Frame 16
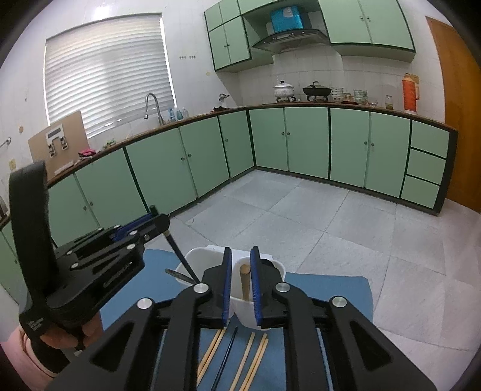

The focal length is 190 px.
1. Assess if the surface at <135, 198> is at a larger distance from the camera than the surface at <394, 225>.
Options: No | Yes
Yes
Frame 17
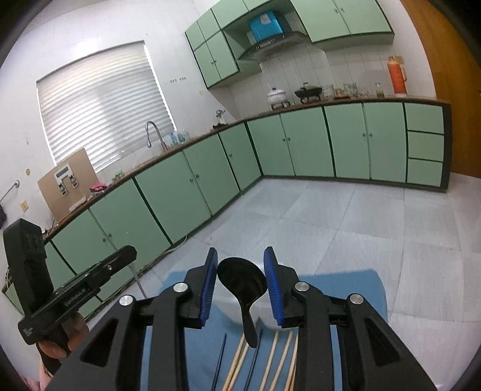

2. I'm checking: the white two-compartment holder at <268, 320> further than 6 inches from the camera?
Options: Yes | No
Yes
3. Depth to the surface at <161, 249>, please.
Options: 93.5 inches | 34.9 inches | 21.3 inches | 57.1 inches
57.1 inches
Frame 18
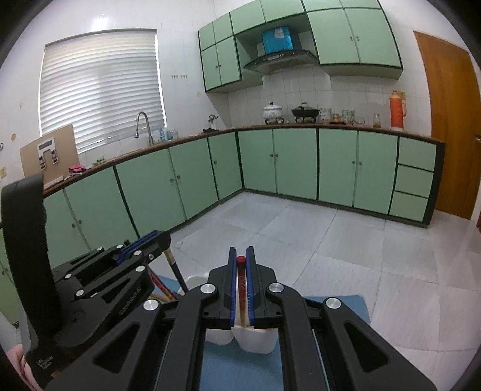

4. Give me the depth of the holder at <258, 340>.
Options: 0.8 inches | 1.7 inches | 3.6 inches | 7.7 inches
7.7 inches
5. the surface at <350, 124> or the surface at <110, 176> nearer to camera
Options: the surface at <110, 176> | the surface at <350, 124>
the surface at <110, 176>
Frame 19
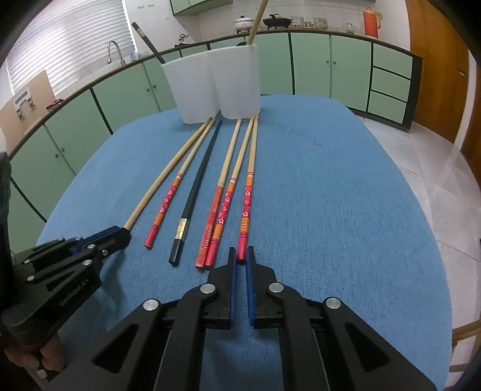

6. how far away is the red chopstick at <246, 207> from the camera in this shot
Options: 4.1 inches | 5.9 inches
5.9 inches
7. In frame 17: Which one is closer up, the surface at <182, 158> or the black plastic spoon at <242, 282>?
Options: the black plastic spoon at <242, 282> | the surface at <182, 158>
the black plastic spoon at <242, 282>
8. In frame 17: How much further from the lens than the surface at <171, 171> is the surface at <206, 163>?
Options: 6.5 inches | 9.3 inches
9.3 inches
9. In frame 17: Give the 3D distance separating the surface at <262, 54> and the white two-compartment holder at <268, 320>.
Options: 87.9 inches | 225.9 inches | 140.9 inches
87.9 inches
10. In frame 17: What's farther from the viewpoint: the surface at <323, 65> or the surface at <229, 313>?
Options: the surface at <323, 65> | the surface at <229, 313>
the surface at <323, 65>
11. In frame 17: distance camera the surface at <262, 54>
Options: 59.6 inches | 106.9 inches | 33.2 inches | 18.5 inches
59.6 inches
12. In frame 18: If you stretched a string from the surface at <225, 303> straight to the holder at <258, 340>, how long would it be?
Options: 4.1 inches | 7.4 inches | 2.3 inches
7.4 inches
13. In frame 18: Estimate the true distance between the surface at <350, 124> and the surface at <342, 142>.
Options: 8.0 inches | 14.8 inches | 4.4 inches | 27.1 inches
8.0 inches
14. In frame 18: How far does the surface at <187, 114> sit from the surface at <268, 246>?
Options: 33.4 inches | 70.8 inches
70.8 inches
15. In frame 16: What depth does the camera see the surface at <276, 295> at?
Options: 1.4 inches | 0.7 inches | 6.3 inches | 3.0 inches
3.0 inches
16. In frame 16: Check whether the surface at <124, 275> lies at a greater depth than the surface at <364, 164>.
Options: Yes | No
No
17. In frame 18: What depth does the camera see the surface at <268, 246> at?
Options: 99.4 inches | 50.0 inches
50.0 inches
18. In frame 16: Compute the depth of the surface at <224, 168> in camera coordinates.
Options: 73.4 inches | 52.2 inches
73.4 inches
